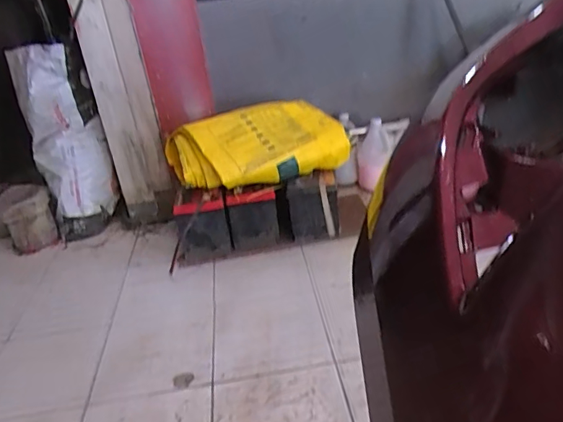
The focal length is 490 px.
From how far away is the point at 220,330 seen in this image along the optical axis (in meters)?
1.293

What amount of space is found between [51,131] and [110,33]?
0.389 m

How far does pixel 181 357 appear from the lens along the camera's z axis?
4.071ft

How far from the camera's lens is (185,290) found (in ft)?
4.812

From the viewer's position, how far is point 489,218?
1.299 feet

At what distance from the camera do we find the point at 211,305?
1.404 metres

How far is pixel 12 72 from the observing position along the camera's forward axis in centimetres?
185.8

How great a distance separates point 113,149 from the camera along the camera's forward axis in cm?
170.1

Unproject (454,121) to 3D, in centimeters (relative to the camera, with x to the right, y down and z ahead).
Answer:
(16.7, -8.7, 47.7)

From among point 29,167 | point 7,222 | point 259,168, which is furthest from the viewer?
point 29,167

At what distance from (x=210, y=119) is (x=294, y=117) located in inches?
10.80

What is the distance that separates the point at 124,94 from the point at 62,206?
460 millimetres

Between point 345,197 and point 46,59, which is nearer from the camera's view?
point 46,59

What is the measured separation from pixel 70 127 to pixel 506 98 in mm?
1500

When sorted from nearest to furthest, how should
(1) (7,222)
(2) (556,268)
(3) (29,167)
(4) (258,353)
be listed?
(2) (556,268)
(4) (258,353)
(1) (7,222)
(3) (29,167)

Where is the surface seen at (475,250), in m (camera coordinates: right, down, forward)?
(0.153, 0.031, 0.389)

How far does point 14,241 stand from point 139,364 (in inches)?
32.95

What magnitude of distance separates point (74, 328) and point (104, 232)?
446 millimetres

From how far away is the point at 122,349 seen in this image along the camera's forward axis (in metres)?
1.305

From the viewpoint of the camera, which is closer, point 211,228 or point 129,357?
point 129,357

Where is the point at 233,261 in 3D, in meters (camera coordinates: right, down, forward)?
(-0.153, 0.161, 1.563)

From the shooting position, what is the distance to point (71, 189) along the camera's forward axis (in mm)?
1739

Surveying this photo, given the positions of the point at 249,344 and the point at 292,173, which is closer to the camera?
the point at 249,344
